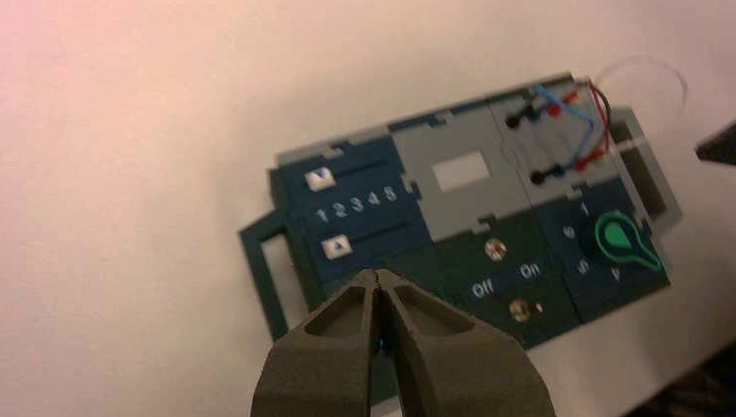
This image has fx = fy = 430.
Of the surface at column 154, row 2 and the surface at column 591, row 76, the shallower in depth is the surface at column 154, row 2.
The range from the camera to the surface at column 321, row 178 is 34.3 centimeters.
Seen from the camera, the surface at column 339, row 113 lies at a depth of 45.5 centimeters.
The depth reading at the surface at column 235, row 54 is 44.7 centimeters.
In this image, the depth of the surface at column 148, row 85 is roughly 42.2 centimeters.
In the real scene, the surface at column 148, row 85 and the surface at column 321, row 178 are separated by 22.5 centimeters, point to point.
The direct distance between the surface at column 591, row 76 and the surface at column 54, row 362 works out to 64.0 centimeters.
